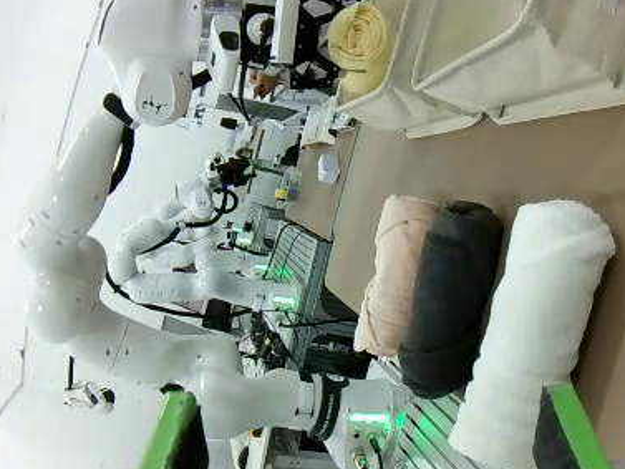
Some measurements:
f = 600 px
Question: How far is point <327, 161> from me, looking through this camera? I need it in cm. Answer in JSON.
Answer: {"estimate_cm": 219.9}

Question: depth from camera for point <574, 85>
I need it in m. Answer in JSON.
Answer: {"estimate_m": 0.464}

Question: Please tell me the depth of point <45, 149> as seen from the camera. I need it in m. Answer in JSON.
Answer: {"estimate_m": 4.832}

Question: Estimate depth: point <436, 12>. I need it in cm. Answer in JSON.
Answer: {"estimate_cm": 66.4}

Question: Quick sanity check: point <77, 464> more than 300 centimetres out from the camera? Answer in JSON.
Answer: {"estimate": true}

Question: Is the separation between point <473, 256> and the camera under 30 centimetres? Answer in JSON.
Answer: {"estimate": false}

